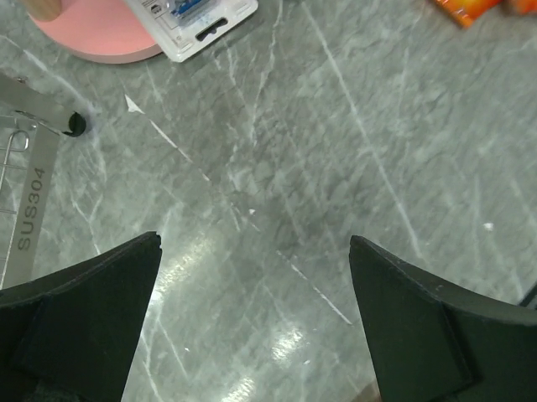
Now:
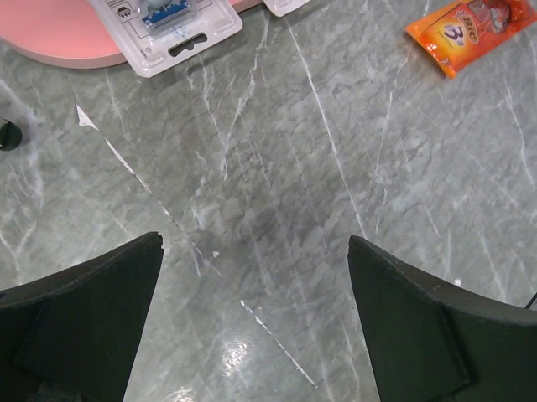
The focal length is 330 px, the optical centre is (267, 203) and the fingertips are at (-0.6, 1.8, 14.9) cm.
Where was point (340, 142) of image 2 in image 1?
[359, 102]
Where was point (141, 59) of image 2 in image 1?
[173, 47]
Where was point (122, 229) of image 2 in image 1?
[170, 195]
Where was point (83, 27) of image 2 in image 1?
[124, 27]
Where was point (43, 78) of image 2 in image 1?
[97, 75]
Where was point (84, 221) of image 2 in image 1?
[139, 191]
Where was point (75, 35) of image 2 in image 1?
[119, 34]
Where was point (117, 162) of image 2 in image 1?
[162, 139]
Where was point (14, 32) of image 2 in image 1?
[72, 39]
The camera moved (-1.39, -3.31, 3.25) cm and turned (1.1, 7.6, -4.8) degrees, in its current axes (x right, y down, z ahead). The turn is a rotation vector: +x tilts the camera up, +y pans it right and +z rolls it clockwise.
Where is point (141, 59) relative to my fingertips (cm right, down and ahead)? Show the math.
Match in image 1: (173, 47)
Lens distortion: small
Without the rotation = (173, 47) rotated by (-1.1, -7.6, 4.8) degrees = (139, 38)
Shift in y = 38 − 59 = -21 px
Pixels from centre = 38 − 203 = -165 px
Depth = (focal length × move down − pixels from centre × move ahead) ÷ shift = (330 × (-3.31) − (-165) × 3.25) ÷ (-21) = (-1092.3 − (-536.25)) ÷ (-21) = -556.05 ÷ (-21) = 26.5 cm
Right of the camera ≈ -10.2 cm
Down from the camera ≈ -11.7 cm
Offset = (right, down, depth) − fingertips = (-10.2, -11.7, 26.5) − (-0.6, 1.8, 14.9) = (-9.6, -13.5, 11.6) cm
If I closed now, would that point be between the fingertips? no
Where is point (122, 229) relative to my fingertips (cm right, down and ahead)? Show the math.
Match in image 1: (170, 195)
Lens distortion: small
Without the rotation = (170, 195) rotated by (-1.1, -7.6, 4.8) degrees = (121, 191)
Shift in y = 191 − 229 = -38 px
Pixels from centre = 191 − 203 = -12 px
Depth = (focal length × move down − pixels from centre × move ahead) ÷ shift = (330 × (-3.31) − (-12) × 3.25) ÷ (-38) = (-1092.3 − (-39)) ÷ (-38) = -1053.3 ÷ (-38) = 27.7 cm
Right of the camera ≈ -12.3 cm
Down from the camera ≈ 2.2 cm
Offset = (right, down, depth) − fingertips = (-12.3, 2.2, 27.7) − (-0.6, 1.8, 14.9) = (-11.7, 0.4, 12.8) cm
If I closed now, would that point be between the fingertips? no
